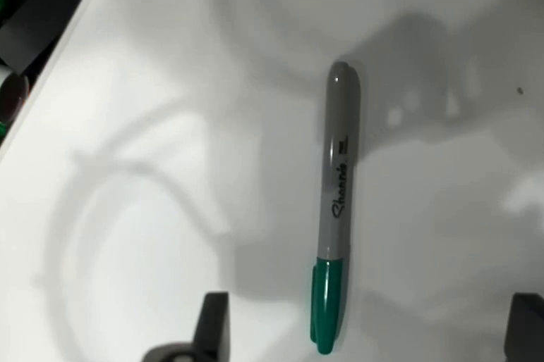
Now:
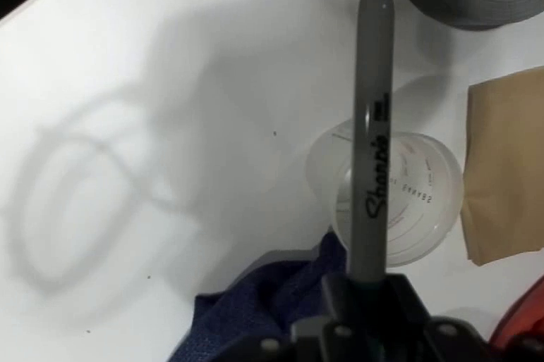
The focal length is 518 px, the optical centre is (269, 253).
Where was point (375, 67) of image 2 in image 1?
moved
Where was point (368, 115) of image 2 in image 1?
moved
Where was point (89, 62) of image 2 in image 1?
[189, 84]
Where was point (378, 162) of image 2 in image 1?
moved
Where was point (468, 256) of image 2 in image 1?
out of view
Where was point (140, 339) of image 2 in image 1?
out of view
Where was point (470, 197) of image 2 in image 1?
out of view
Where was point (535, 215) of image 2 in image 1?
out of view
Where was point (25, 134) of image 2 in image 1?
[132, 227]
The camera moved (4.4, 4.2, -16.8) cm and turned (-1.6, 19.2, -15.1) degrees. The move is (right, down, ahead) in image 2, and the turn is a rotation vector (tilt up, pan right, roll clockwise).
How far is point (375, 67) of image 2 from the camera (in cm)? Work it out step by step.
Same point in image 1: it moved, so can't triangulate
Depth ≈ 15.3 cm
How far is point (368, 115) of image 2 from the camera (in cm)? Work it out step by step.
Same point in image 1: it moved, so can't triangulate
Depth ≈ 15.4 cm
